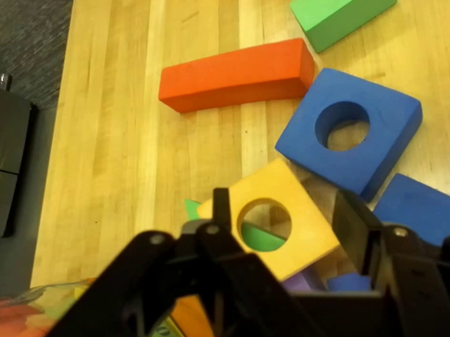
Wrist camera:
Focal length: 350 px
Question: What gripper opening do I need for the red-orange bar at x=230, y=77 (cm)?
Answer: 4.9

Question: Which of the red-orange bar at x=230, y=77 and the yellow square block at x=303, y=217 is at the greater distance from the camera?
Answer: red-orange bar

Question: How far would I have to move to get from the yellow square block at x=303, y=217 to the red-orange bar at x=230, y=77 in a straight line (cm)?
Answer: 15.2

